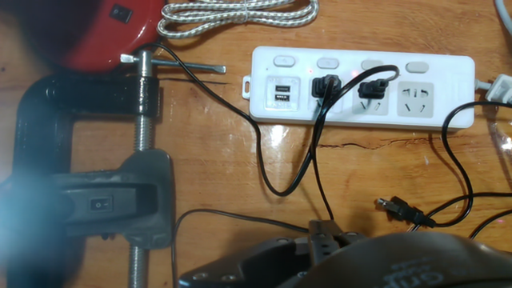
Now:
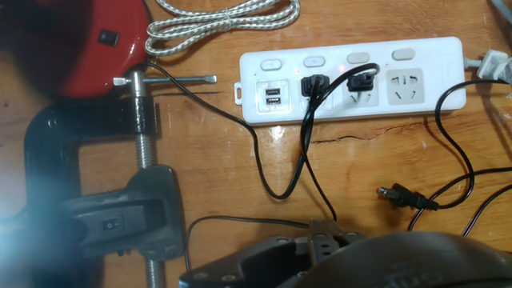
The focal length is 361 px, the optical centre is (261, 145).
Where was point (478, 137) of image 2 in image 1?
[480, 159]
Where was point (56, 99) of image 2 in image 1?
[57, 70]
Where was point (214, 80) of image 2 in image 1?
[223, 70]
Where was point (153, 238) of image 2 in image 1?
[141, 224]
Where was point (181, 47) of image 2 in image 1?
[194, 32]
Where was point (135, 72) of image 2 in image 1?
[144, 51]
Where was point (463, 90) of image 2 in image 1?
[472, 110]
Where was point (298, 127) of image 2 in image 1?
[302, 128]
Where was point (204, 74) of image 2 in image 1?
[213, 64]
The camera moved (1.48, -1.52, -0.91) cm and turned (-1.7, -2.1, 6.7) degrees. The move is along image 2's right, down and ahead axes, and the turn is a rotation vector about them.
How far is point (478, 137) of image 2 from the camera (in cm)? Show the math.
Match in image 1: (480, 159)
Lens distortion: small
Corrected for the turn = (480, 159) rotated by (1.7, 2.1, -6.7) degrees = (498, 121)
Parallax in x = 498 - 478 = 20 px
Pixels from centre = 498 - 261 = 237 px
Depth = (focal length · move right - pixels from centre · move ahead) / parallax = (361 · 1.48 - 237 · (-0.91)) / 20 = (534.28 - (-215.67)) / 20 = 749.95 / 20 = 37.5 cm
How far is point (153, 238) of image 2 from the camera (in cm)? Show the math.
Match in image 1: (141, 224)
Lens distortion: small
Corrected for the turn = (141, 224) rotated by (1.7, 2.1, -6.7) degrees = (165, 224)
Parallax in y = 224 - 238 = -14 px
Pixels from centre = 224 - 145 = 79 px
Depth = (focal length · move down - pixels from centre · move ahead) / parallax = (361 · (-1.52) - 79 · (-0.91)) / (-14) = (-548.72 - (-71.89)) / (-14) = -476.83 / (-14) = 34.1 cm
